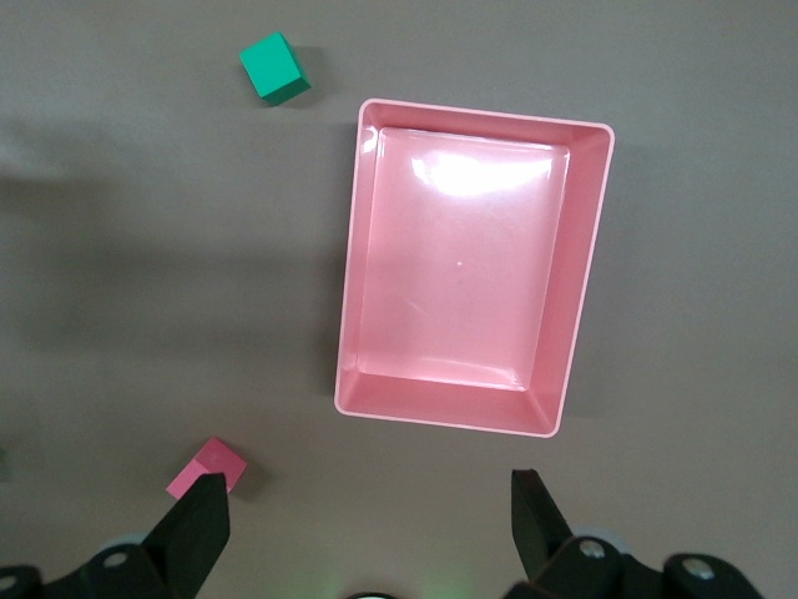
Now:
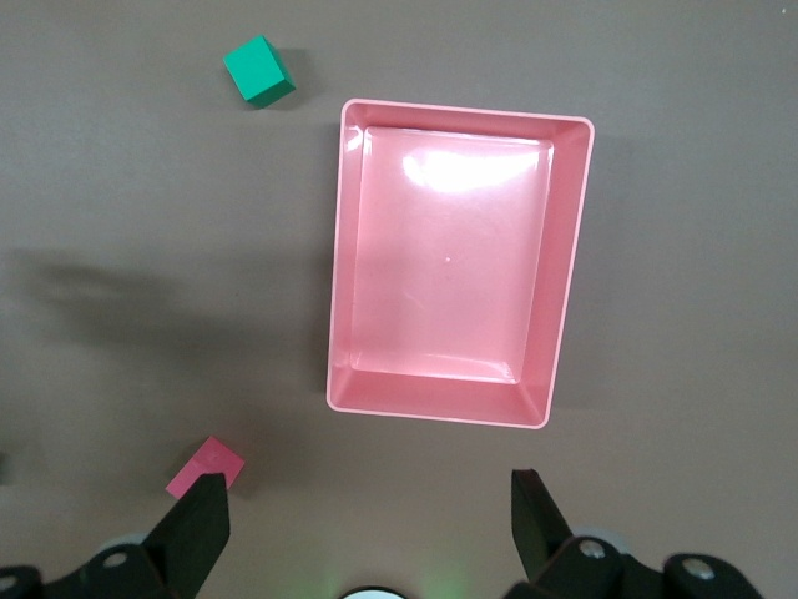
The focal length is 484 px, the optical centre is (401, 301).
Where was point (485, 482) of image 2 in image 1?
[491, 489]
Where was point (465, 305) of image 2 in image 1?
[476, 310]
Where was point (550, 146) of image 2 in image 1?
[566, 152]
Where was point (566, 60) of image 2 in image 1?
[585, 66]
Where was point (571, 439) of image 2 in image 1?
[579, 448]
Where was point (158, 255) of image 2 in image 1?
[166, 252]
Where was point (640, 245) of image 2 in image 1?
[654, 254]
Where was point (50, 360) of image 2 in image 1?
[52, 355]
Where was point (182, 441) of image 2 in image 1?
[184, 441]
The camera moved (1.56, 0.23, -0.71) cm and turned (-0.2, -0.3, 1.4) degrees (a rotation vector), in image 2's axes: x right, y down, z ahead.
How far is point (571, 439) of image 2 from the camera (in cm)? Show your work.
Match in image 1: (579, 448)
Lens distortion: small
Corrected for the turn = (579, 448) rotated by (0.2, 0.3, -1.4) degrees = (585, 442)
Disparity in x = 585 - 571 = 14 px
Pixels from centre = 585 - 401 = 184 px
Depth = (focal length × move right - pixels from centre × move ahead) / disparity = (484 × 1.56 - 184 × (-0.71)) / 14 = (755.04 - (-130.64)) / 14 = 885.68 / 14 = 63.3 cm
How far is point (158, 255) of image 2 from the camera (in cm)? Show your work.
Match in image 1: (166, 252)
Lens distortion: small
Corrected for the turn = (166, 252) rotated by (0.2, 0.3, -1.4) degrees = (168, 256)
Disparity in x = 168 - 158 = 10 px
Pixels from centre = 168 - 401 = -233 px
Depth = (focal length × move right - pixels from centre × move ahead) / disparity = (484 × 1.56 - (-233) × (-0.71)) / 10 = (755.04 - 165.43) / 10 = 589.61 / 10 = 59.0 cm
